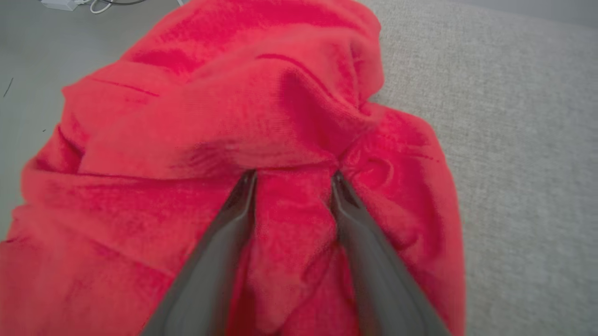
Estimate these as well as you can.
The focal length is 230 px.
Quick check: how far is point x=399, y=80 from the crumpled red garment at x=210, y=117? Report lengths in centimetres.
10.2
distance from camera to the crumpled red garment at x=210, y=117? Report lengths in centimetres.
8.4
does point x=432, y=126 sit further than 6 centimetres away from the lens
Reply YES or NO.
YES
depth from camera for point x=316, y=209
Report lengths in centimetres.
9.2
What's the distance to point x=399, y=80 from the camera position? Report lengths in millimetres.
126
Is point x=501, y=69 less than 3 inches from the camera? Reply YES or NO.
NO
